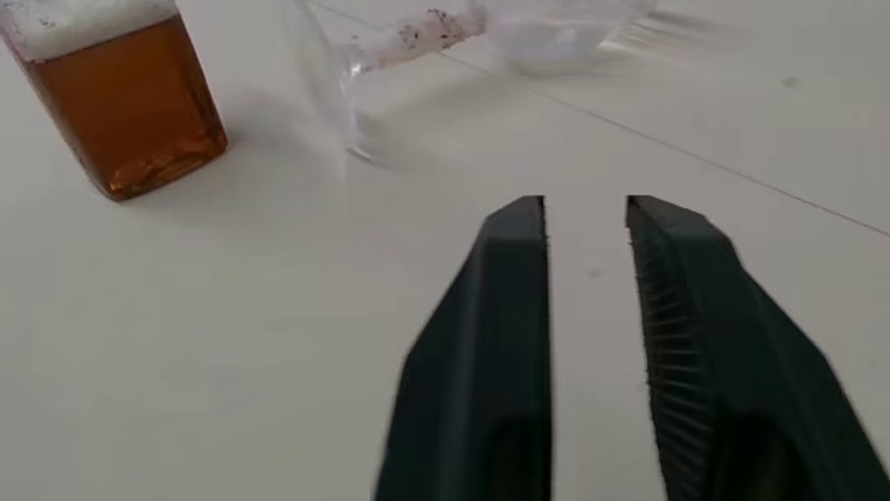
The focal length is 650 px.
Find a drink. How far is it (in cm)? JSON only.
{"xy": [126, 98], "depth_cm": 25.3}
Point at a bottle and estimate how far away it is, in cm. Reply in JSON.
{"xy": [93, 30], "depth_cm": 23.7}
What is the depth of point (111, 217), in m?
0.266
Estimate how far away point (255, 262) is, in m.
0.228
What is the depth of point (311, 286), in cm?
21.1
